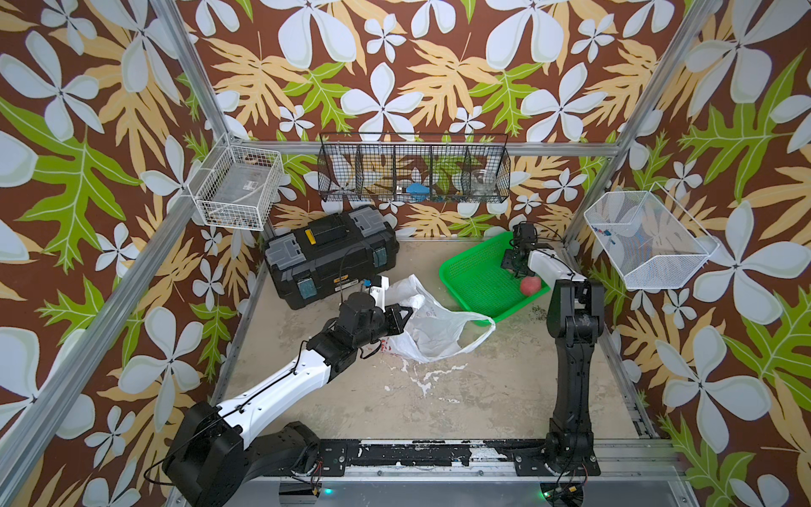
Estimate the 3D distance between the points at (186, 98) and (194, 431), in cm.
80.3
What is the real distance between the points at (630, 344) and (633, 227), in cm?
34.5
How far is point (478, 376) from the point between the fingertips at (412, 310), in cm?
29.7
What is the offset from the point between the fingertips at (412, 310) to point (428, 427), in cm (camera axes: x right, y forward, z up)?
4.1, 2.2, -30.8
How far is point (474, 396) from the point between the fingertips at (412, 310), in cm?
31.1
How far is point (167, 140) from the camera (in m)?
0.720
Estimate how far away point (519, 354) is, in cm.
93.4
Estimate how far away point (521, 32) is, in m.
0.736
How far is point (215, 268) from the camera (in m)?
0.904
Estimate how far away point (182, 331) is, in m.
0.763
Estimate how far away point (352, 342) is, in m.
0.610
